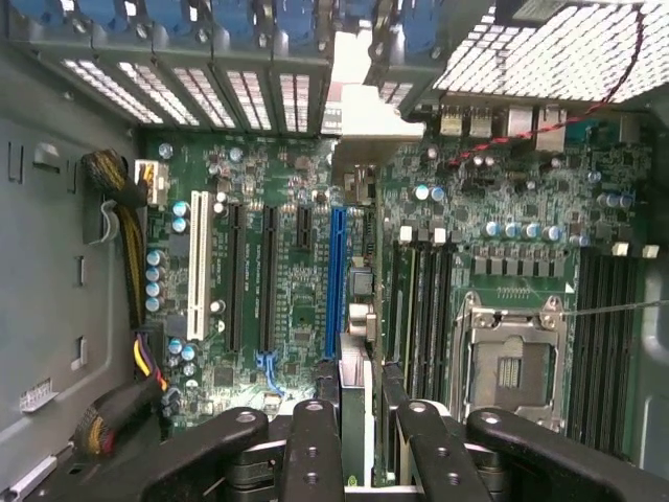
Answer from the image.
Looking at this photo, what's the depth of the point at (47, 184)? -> 16.3 centimetres
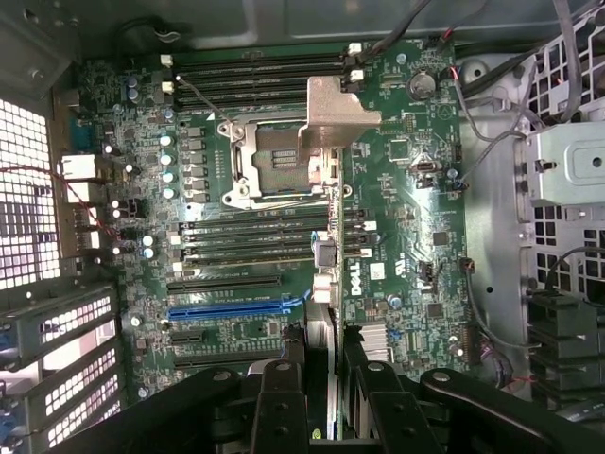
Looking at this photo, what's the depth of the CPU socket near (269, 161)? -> 29.4 centimetres
